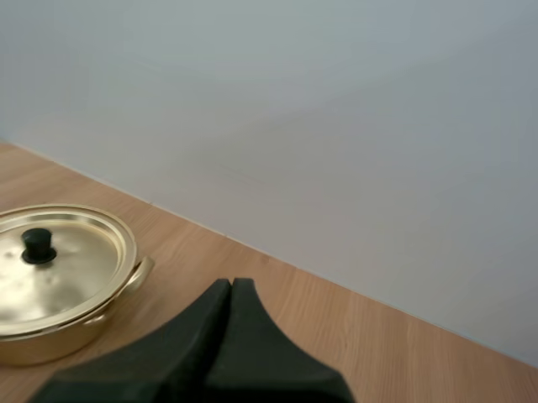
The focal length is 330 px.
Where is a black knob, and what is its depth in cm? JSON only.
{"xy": [38, 245], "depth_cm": 28.7}
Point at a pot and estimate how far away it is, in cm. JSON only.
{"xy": [50, 340], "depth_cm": 26.6}
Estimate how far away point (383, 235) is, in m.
0.41
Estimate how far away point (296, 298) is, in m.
0.43
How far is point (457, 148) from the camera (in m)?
0.34
